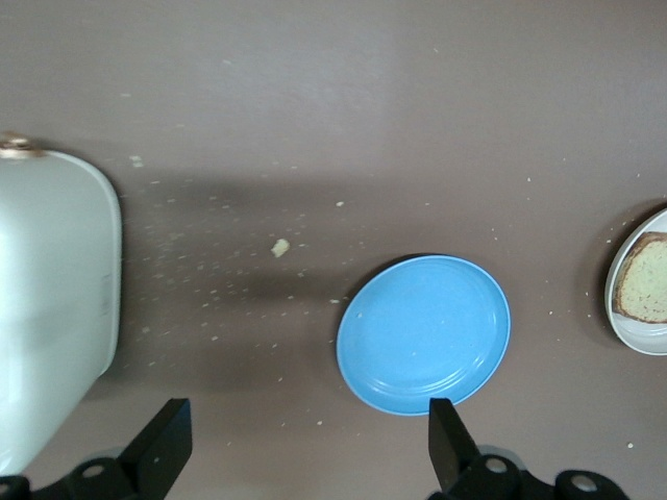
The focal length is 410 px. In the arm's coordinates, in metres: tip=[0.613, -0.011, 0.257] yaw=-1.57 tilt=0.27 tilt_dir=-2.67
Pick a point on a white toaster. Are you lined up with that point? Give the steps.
White toaster: pixel (58, 205)
Going straight down, the gripper lands at: (294, 232)
Error right in the picture: about -0.168 m
Error up in the picture: about 0.054 m
Picture right, in the arm's axes = (cos(yaw), sin(yaw)) = (cos(-1.57), sin(-1.57)) = (0.001, -1.000)
Picture up, in the arm's axes = (-sin(yaw), cos(yaw)) = (1.000, 0.001)
Move = error right * picture right + error up * picture up = -0.168 * (0.001, -1.000) + 0.054 * (1.000, 0.001) = (0.054, 0.168) m
Target = tip + move = (0.613, -0.011) + (0.054, 0.168) = (0.667, 0.157) m
Distance to move = sqrt(0.054^2 + 0.168^2) = 0.176 m
Lined up (within 0.02 m)? 0.176 >= 0.02, so no
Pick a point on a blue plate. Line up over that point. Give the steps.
Blue plate: pixel (424, 330)
Going straight down, the gripper lands at: (294, 232)
Error right in the picture: about 0.144 m
Error up in the picture: about -0.123 m
Picture right, in the arm's axes = (cos(yaw), sin(yaw)) = (cos(-1.57), sin(-1.57)) = (0.001, -1.000)
Picture up, in the arm's axes = (-sin(yaw), cos(yaw)) = (1.000, 0.001)
Move = error right * picture right + error up * picture up = 0.144 * (0.001, -1.000) + (-0.123) * (1.000, 0.001) = (-0.123, -0.144) m
Target = tip + move = (0.613, -0.011) + (-0.123, -0.144) = (0.490, -0.155) m
Distance to move = sqrt((-0.123)^2 + (-0.144)^2) = 0.189 m
Lined up before moving (within 0.02 m)? 0.189 >= 0.02, so no
